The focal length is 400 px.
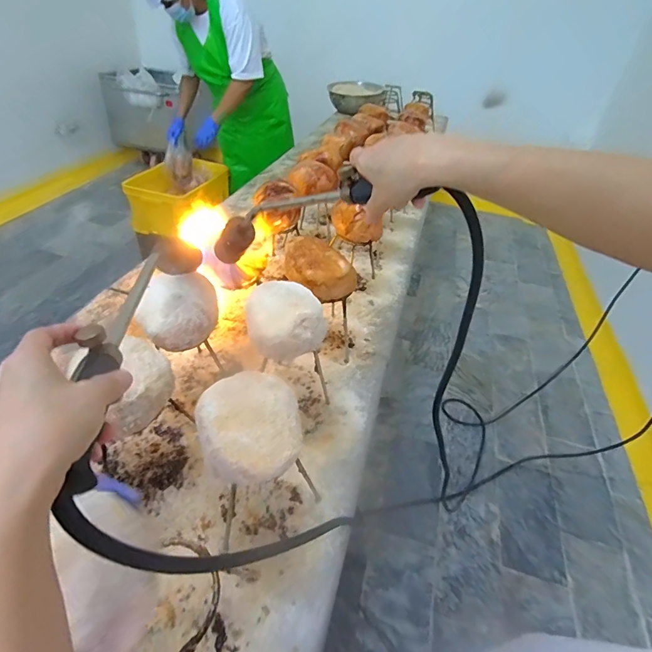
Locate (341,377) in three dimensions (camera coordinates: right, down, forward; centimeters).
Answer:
(3.2, 10.7, 83.5)

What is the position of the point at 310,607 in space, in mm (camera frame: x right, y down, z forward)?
(-21, 369, 529)

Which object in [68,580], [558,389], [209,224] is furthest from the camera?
[558,389]

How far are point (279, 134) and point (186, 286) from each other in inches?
81.49

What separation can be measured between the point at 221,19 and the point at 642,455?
2.89 metres

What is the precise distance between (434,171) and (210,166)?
2.49 meters

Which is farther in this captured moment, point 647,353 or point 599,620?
point 647,353

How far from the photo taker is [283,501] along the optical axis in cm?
62.0

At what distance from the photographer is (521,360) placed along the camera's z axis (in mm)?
2120

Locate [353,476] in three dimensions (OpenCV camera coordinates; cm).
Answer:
(4.6, 24.9, 66.7)

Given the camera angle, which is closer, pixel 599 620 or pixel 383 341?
pixel 383 341

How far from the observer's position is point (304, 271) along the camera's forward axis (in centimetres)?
75.9

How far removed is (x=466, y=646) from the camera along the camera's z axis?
3.731ft

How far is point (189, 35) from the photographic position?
6.325 feet

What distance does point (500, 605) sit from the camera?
121.9cm

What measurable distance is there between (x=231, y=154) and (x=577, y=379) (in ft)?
7.58

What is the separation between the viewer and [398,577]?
1248 millimetres

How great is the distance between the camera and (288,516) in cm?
60.4

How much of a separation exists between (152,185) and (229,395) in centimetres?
220.1

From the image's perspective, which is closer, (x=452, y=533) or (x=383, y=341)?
(x=383, y=341)

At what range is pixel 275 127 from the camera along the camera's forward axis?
2.34m

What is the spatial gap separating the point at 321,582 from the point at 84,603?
1.160 feet

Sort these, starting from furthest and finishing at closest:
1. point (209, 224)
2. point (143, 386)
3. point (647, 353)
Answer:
point (647, 353)
point (209, 224)
point (143, 386)
